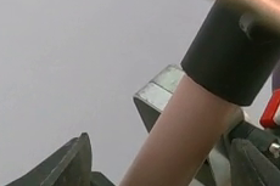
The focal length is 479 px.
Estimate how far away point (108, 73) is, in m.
0.497
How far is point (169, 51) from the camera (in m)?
0.488
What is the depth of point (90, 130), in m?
0.513
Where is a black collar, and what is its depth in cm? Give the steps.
Pixel: (233, 54)
Edges: (196, 34), (268, 75)
Apparent span = √((268 - 196)² + (75 - 34)²) = 83 px
Real span ≈ 2.6 cm
Distance from the camera = focal length · real span / apparent span = 479 · 2.6 / 83 = 15.0 cm
